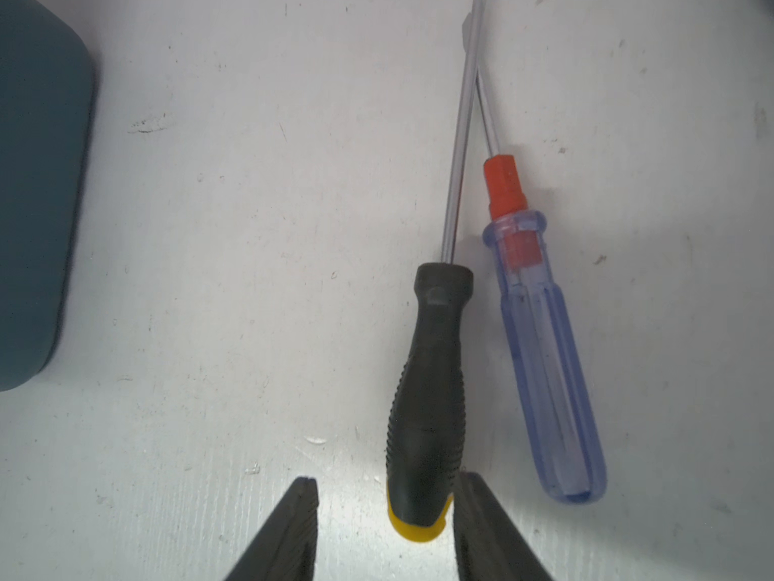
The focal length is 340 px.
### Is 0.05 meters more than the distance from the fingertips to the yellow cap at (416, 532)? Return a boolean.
True

